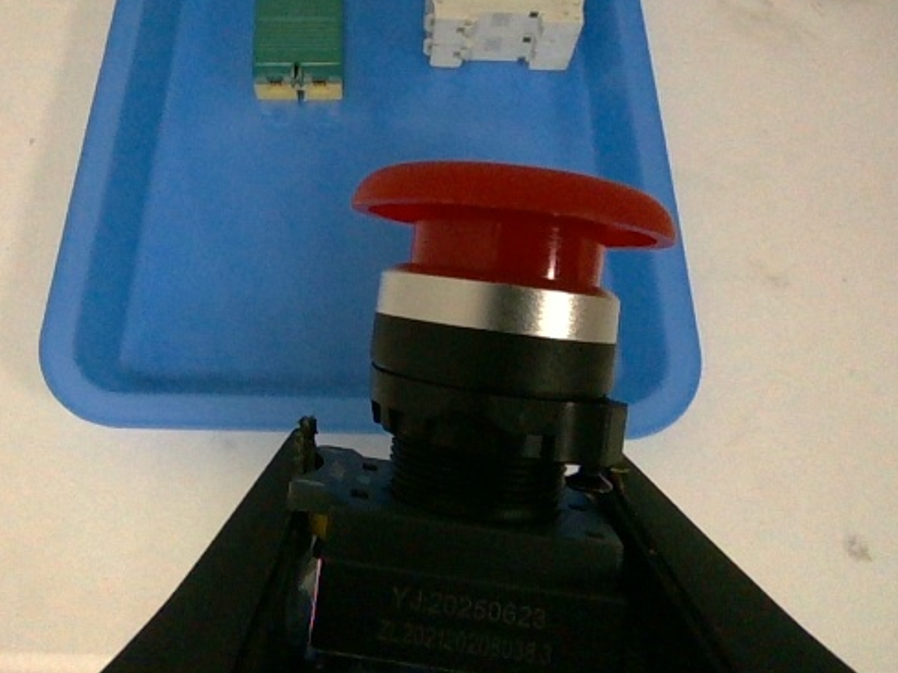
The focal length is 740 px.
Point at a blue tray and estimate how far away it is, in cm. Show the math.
Position in the image: (216, 287)
Edge pixels: (87, 132), (665, 153)
Apparent size = √((665 - 87)² + (153 - 132)²) = 578 px
Actual size ≈ 25.7 cm
Distance = focal length × actual size / apparent size = 740 × 25.7 / 578 = 32.9 cm
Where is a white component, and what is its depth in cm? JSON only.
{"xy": [501, 2], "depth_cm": 35.2}
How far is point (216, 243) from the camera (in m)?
0.336
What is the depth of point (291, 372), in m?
0.311
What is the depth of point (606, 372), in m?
0.084
